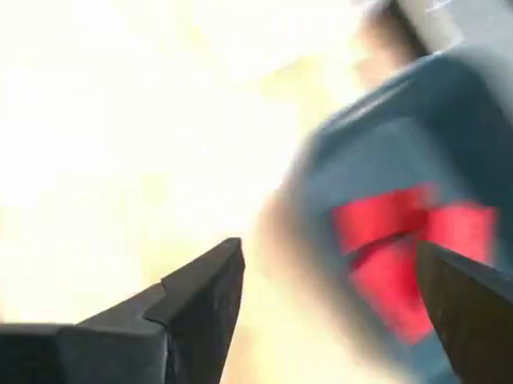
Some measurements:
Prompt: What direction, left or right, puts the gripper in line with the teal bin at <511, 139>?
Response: right

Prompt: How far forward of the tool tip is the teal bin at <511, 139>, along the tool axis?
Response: 121 millimeters

